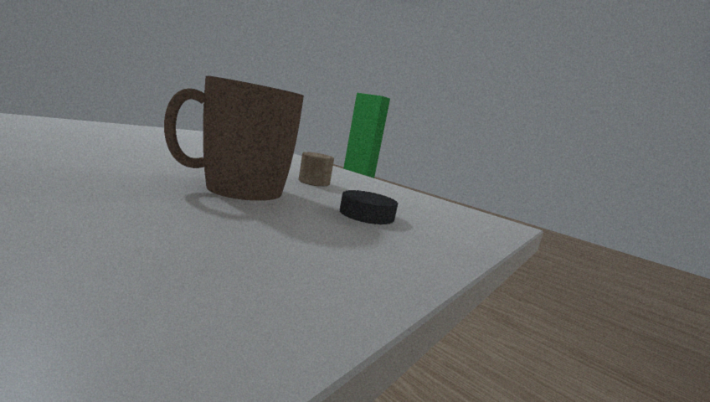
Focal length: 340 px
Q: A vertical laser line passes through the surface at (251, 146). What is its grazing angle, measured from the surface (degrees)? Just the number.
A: 4
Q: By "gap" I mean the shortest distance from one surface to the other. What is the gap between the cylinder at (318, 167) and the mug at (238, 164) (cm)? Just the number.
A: 6
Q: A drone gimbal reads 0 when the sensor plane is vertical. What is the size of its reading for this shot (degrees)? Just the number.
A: 13
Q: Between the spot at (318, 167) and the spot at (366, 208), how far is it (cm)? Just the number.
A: 14
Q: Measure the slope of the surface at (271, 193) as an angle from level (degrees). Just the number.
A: 79
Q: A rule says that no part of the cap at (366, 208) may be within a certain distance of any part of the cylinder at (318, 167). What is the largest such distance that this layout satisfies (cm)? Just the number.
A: 9
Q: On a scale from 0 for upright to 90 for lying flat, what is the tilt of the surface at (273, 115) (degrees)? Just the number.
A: 1
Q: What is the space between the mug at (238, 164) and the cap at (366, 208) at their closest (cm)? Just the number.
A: 6
